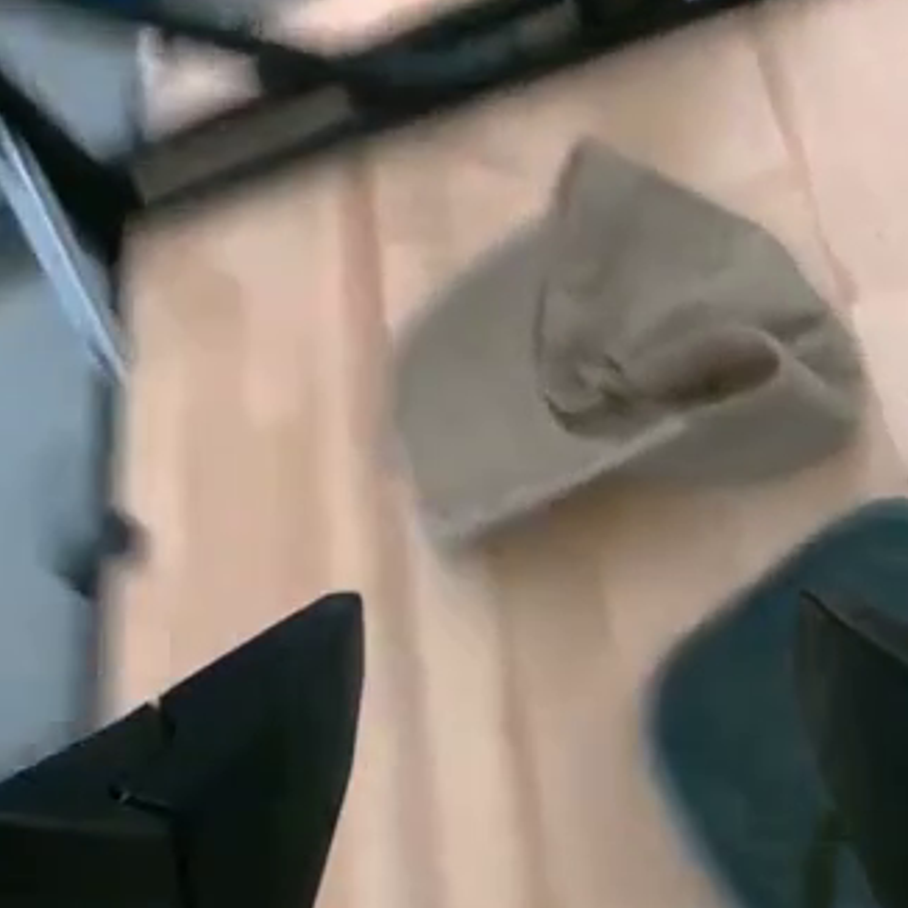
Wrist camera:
### what's the side-to-side gap from the fingers to the tan cap at (636,341)
A: right: 2.3 inches
B: left: 2.3 inches
A

### How much distance separates the camera from the tan cap at (636,341)?
A: 35.2 inches
B: 16.4 inches
B

